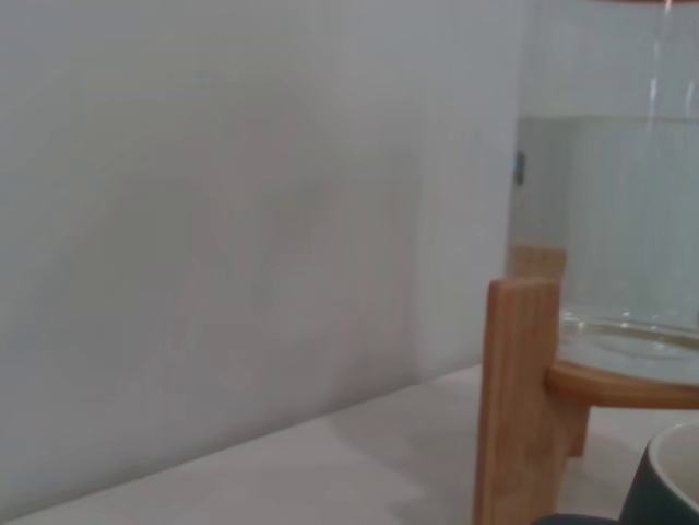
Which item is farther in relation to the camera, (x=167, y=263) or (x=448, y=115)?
(x=448, y=115)

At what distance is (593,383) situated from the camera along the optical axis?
295 mm

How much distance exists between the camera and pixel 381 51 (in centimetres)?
47.2

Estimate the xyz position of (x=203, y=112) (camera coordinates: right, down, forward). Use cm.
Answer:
(-8.1, -9.0, 39.0)

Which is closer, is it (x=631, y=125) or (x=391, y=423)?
(x=631, y=125)

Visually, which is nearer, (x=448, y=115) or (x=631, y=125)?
(x=631, y=125)

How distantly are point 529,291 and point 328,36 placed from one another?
23.3cm

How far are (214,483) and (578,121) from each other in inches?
11.07

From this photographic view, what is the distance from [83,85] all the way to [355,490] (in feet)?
0.88

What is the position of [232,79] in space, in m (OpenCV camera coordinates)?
(-0.066, -0.111, 0.398)

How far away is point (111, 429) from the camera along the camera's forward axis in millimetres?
393

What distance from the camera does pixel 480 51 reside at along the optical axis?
54.1 centimetres

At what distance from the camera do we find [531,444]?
1.031 ft

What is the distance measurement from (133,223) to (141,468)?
0.15 meters

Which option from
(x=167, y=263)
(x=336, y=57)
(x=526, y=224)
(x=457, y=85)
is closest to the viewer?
(x=526, y=224)

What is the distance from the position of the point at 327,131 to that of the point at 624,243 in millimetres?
211

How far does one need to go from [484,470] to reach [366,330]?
0.723 ft

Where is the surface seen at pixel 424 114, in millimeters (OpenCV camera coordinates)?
(63, -117, 514)

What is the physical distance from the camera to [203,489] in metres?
0.39

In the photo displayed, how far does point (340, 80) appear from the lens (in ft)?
1.49

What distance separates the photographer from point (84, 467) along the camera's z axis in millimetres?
386

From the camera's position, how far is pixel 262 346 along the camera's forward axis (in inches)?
17.86

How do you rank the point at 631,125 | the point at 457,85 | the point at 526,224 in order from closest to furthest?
the point at 631,125, the point at 526,224, the point at 457,85
